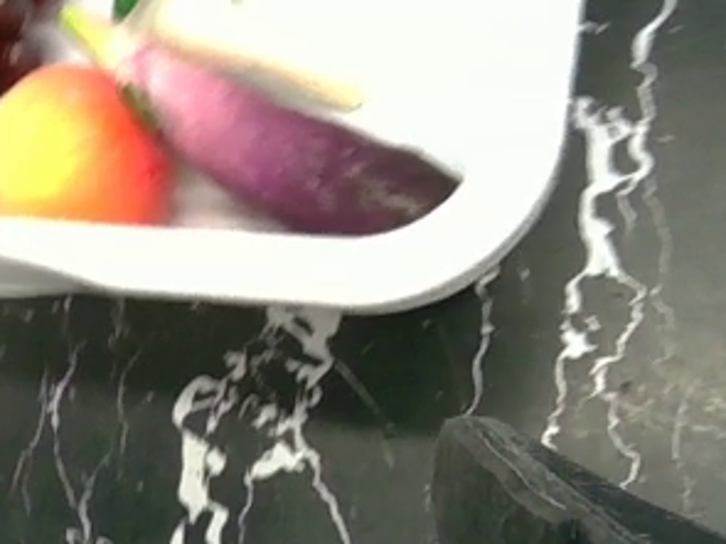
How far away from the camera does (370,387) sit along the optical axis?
38.2cm

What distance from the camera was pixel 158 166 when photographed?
0.363m

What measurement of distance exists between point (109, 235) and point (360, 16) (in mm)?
184

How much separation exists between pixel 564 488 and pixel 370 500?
0.868 feet

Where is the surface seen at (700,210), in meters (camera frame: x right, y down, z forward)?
(0.107, -0.020, 0.373)

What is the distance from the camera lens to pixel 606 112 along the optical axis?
386 mm

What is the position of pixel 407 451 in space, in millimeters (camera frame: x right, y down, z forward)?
(14, 62, 374)

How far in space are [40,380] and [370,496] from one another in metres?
0.138

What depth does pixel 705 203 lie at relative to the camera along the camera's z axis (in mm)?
373

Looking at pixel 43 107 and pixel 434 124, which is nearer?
pixel 43 107

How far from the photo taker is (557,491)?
0.114 meters

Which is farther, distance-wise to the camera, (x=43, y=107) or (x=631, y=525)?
(x=43, y=107)

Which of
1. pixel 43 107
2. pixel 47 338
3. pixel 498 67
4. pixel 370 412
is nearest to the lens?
pixel 498 67

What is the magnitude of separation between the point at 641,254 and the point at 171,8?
0.608ft

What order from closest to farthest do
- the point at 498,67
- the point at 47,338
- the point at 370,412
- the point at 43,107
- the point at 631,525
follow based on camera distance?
the point at 631,525 < the point at 498,67 < the point at 43,107 < the point at 370,412 < the point at 47,338

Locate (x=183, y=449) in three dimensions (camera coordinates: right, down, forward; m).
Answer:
(-0.067, 0.066, 0.390)

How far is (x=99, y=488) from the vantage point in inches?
15.49

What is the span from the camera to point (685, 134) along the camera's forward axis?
14.94 inches

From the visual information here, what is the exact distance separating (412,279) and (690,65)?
0.190 meters

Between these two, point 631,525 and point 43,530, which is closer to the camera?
point 631,525

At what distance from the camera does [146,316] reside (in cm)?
40.4

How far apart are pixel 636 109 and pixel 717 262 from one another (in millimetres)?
58

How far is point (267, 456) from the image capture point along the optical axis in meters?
0.383
